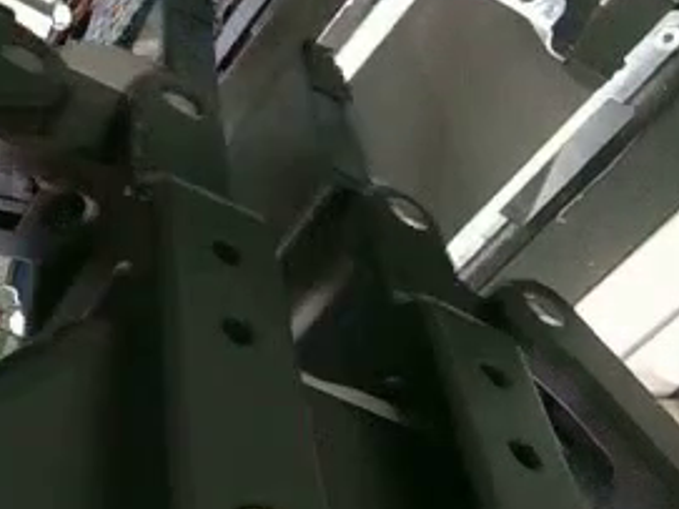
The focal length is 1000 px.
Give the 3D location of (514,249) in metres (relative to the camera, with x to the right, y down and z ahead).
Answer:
(0.034, -0.002, 0.206)

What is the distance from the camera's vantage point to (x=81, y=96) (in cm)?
10.9

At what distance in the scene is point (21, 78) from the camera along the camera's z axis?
101mm

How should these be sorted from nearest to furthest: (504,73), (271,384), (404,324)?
1. (271,384)
2. (404,324)
3. (504,73)

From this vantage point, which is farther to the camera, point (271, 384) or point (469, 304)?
point (469, 304)

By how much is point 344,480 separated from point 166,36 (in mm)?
70

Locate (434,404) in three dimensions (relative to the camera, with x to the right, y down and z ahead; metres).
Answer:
(0.008, 0.013, 0.096)

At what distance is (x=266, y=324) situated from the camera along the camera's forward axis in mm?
86

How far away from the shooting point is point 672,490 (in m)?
0.107

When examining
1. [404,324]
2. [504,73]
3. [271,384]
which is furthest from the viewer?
[504,73]

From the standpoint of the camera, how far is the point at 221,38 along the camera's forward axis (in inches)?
7.52

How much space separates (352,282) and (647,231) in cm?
10.4

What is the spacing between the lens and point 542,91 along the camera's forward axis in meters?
0.224

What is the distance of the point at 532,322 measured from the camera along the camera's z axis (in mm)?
122

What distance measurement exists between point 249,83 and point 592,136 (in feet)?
0.214

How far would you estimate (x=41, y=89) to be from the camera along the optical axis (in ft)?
0.334

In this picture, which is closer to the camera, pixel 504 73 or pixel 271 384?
pixel 271 384

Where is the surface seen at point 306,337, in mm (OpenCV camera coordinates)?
(-4, 10, 123)

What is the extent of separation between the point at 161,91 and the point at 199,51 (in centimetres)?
1.9

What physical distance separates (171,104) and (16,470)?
0.056m

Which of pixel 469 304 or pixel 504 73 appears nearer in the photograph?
pixel 469 304

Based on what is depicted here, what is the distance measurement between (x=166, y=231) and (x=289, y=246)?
4.1 centimetres

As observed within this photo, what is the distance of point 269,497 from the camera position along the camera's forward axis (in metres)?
0.070
